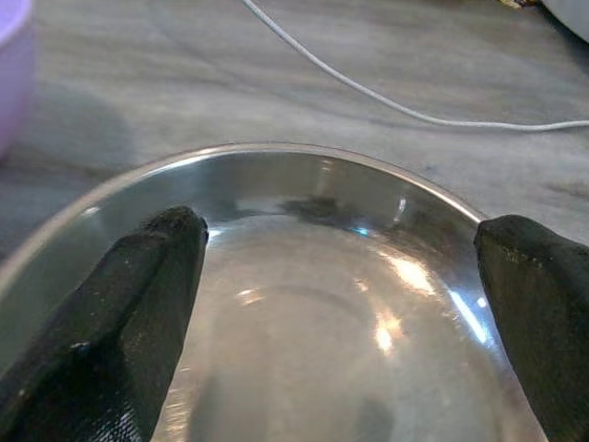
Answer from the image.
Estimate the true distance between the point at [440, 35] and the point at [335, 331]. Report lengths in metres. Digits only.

0.263

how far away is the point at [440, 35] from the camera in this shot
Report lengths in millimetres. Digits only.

312

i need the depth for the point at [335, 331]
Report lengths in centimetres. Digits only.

14.0

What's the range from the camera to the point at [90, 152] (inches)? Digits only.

6.9

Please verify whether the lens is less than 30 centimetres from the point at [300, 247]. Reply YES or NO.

YES

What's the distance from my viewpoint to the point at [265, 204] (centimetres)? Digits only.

15.7

